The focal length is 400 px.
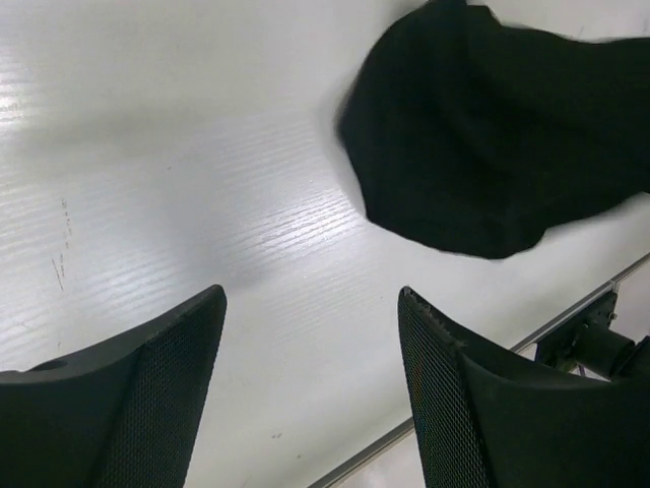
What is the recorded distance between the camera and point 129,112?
0.19 m

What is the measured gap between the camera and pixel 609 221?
0.52 meters

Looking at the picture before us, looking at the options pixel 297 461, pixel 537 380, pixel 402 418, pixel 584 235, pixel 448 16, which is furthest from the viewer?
pixel 584 235

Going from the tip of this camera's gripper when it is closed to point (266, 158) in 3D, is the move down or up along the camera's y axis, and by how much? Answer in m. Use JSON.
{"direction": "up", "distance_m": 0.069}

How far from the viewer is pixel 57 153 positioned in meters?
0.18

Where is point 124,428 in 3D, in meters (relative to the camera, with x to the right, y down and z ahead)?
(-0.038, 0.035, 0.076)

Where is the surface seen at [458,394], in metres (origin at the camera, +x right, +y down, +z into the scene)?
(0.027, 0.030, 0.080)

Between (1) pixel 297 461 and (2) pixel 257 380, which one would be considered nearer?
(2) pixel 257 380

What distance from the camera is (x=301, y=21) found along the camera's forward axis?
219mm

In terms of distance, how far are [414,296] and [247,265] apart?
0.14m

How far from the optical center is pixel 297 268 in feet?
0.89

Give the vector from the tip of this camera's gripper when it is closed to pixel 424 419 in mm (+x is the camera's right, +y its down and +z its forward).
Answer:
(33, 30, -42)

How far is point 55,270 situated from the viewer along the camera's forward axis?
19.4cm

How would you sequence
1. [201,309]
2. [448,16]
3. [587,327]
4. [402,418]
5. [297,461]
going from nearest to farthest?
[201,309] < [448,16] < [297,461] < [402,418] < [587,327]

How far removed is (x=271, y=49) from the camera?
215mm

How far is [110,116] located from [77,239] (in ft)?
0.20

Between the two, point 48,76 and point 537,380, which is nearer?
point 537,380

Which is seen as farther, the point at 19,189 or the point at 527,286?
the point at 527,286

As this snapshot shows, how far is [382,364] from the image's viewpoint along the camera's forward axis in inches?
14.04

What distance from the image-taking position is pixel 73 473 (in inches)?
2.56

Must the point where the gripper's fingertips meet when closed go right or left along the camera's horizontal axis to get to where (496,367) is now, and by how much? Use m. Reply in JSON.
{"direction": "right", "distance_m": 0.039}

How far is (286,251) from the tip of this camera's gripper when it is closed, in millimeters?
116

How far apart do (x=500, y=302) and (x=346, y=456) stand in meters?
0.23

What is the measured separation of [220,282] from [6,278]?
105 millimetres

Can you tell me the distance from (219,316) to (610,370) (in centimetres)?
56.2

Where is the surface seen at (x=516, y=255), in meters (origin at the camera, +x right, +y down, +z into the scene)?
(0.200, 0.008, 0.415)

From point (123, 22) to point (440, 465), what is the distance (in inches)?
8.23
